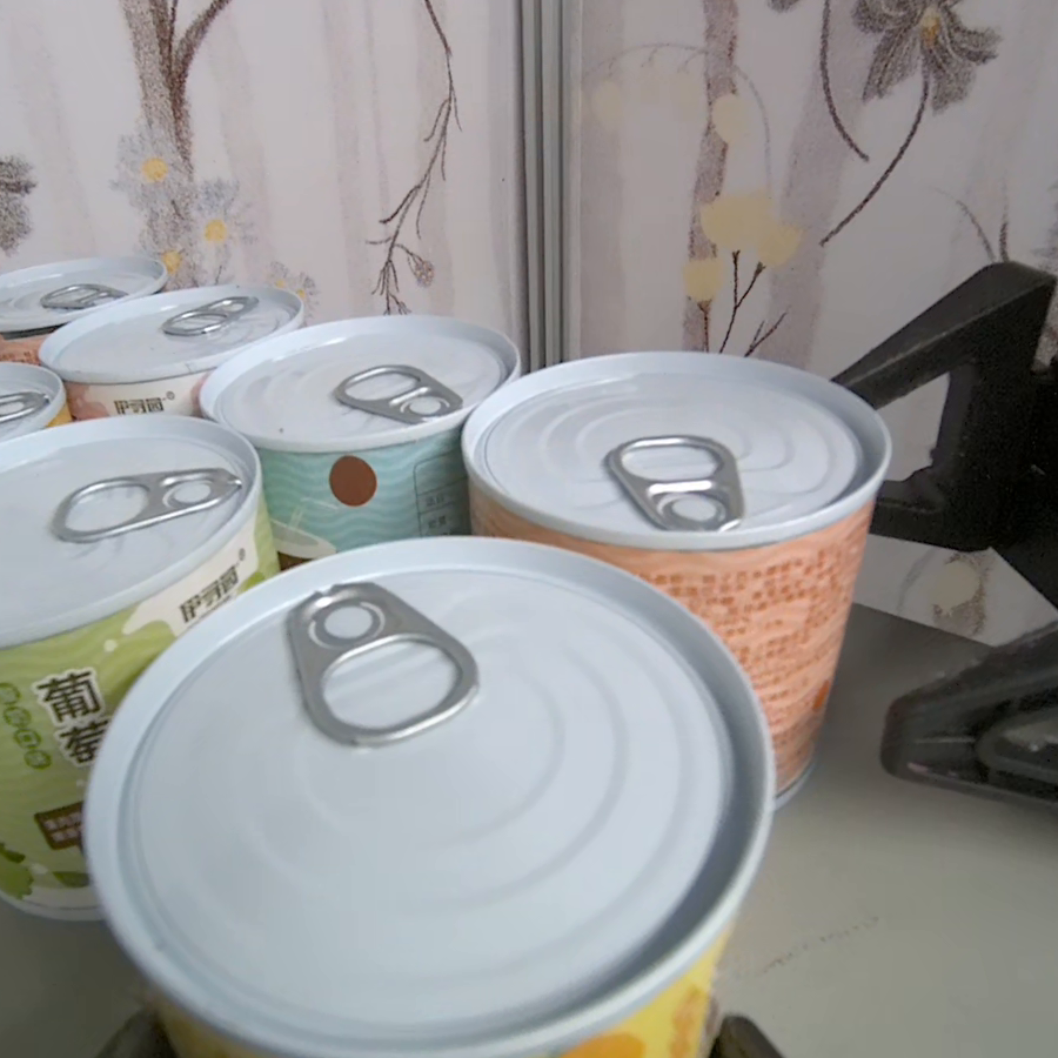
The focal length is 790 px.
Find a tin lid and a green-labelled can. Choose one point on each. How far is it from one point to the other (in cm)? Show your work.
Tin lid: pixel (427, 794), depth ≈ 8.2 cm
Green-labelled can: pixel (4, 593), depth ≈ 12.3 cm
Offset across the image ≈ 7.0 cm
Depth offset = 12.3 - 8.2 = 4.1 cm
Distance = sqrt(offset across the image^2 + depth offset^2) = sqrt(7.0^2 + 4.1^2) = 8.1 cm
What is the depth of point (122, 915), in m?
0.070
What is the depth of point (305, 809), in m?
0.081
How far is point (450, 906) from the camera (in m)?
0.071
